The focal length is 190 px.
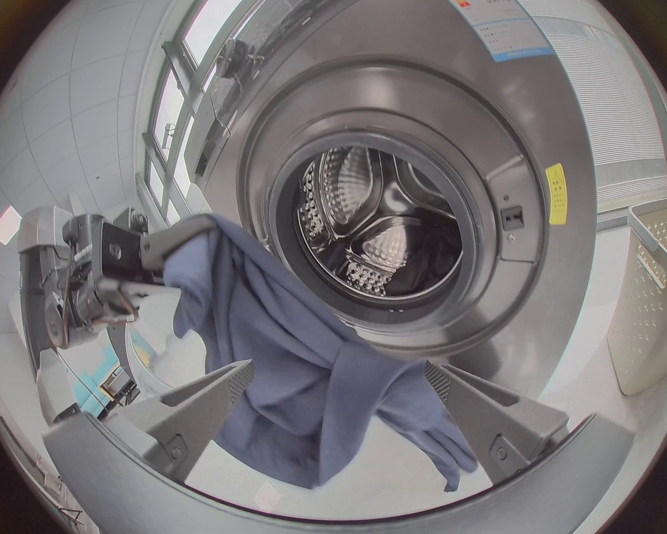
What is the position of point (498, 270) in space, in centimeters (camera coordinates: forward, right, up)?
(16.0, 18.2, -0.4)

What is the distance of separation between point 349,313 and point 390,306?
0.269 feet

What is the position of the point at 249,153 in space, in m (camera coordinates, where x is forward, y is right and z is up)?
(0.237, -0.127, 0.171)

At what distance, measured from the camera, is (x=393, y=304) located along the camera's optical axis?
1.149 ft

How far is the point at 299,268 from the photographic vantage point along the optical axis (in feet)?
1.192

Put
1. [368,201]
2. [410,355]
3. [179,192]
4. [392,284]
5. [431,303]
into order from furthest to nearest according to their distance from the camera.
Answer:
[179,192] → [368,201] → [392,284] → [410,355] → [431,303]

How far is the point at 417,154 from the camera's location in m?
0.144

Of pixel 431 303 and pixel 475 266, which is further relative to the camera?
pixel 431 303

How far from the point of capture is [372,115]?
144mm

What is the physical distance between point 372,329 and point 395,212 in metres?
0.314

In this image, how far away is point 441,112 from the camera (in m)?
0.114

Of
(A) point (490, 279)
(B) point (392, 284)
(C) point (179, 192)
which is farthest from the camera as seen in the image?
(C) point (179, 192)

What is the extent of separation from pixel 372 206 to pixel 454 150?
36.5cm

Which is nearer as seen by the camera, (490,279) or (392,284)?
(490,279)

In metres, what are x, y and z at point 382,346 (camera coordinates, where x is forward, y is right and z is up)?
(0.346, 0.098, -0.159)

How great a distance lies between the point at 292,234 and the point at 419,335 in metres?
0.295

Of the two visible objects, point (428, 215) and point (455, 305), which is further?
point (428, 215)

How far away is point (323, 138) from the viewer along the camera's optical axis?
17.7cm

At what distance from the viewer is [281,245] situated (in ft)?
1.069

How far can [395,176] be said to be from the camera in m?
0.411

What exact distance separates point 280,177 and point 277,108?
0.299 feet

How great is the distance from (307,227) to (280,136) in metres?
0.217

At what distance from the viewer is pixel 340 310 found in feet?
1.175
